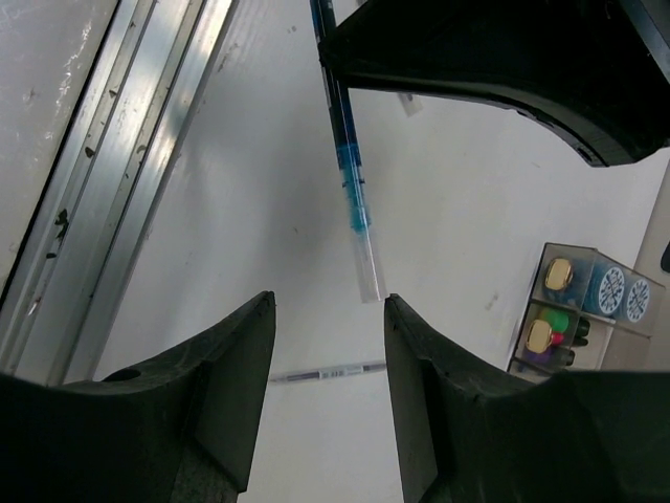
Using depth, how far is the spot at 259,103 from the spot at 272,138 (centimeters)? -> about 2.9 cm
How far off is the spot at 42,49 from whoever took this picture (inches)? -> about 9.6 in
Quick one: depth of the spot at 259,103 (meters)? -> about 0.320 m
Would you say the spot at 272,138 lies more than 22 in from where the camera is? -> nope
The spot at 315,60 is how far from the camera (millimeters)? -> about 338 mm
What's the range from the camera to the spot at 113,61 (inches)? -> about 10.8 in
